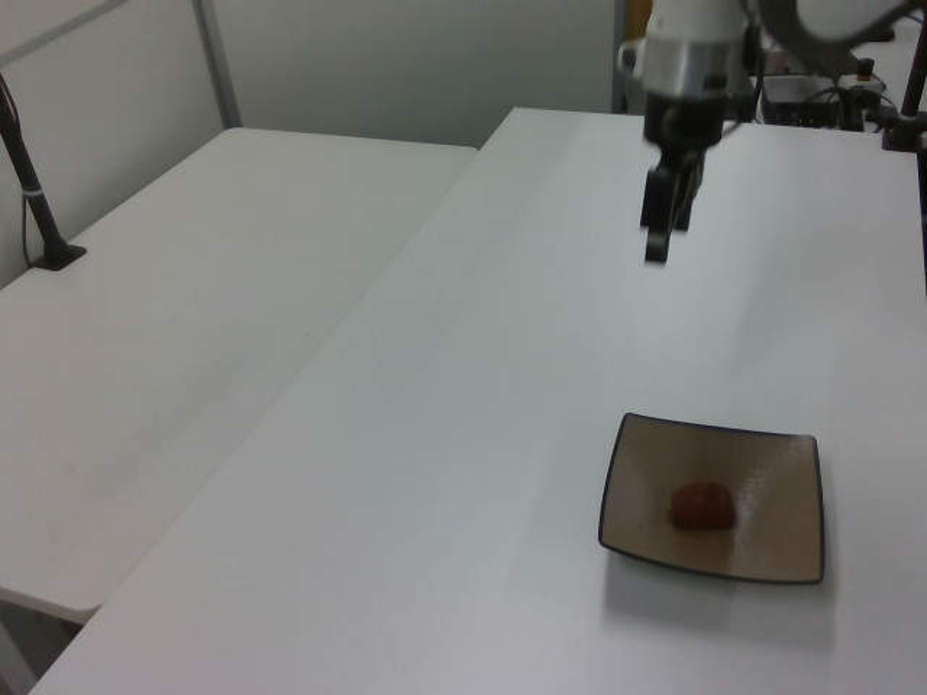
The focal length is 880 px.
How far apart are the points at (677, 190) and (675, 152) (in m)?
0.040
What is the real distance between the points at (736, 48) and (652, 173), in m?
0.129
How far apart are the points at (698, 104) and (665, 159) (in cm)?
5.8
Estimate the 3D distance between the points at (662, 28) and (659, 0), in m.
0.024
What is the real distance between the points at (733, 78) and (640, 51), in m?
0.090
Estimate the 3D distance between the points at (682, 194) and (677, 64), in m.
0.126
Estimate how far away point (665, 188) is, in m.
0.824
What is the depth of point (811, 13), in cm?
67.4
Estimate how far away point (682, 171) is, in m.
0.854
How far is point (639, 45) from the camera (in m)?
0.840
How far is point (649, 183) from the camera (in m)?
0.828
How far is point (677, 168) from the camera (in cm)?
84.1
